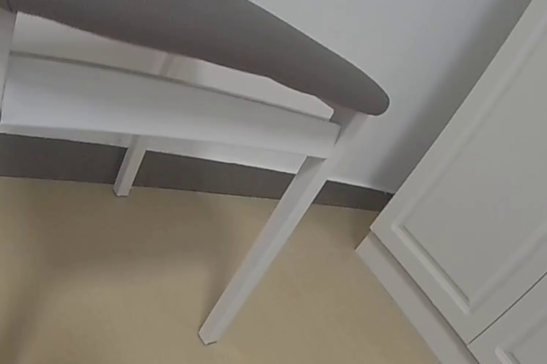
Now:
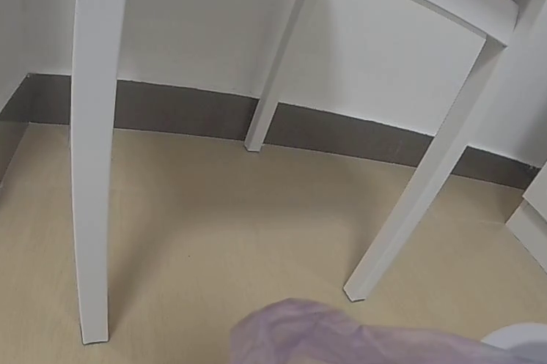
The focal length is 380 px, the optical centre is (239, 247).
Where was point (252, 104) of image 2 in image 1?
[121, 152]
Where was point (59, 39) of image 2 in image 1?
out of view
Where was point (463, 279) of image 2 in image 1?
[308, 311]
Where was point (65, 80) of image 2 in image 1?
out of view
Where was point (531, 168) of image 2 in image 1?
[384, 195]
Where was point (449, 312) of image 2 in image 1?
[293, 344]
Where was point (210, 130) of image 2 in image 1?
[81, 176]
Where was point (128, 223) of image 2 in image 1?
[6, 285]
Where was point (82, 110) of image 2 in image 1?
out of view
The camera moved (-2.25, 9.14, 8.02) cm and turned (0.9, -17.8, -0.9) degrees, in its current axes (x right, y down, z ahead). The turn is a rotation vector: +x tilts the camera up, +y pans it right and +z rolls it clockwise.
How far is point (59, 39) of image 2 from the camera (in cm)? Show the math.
In image 1: out of view, so can't triangulate
Estimated depth: about 53.3 cm
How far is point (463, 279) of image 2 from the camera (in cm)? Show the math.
In image 1: (308, 311)
Lens distortion: too large to triangulate
Estimated depth: about 60.2 cm
